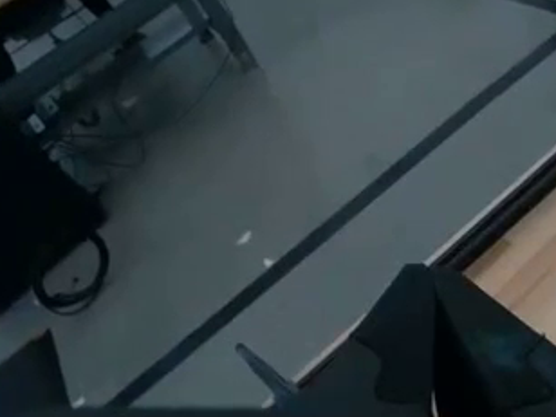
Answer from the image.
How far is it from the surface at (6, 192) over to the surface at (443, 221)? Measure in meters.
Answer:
approx 1.676 meters
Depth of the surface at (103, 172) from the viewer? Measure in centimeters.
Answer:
299.6 centimeters, roughly.
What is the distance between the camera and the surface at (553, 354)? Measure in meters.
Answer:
Roughly 0.067 meters.
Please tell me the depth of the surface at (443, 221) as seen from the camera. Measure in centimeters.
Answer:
It's 175.5 centimeters away.
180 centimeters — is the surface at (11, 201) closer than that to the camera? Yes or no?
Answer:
No.
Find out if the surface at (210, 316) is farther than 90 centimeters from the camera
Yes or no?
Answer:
Yes.
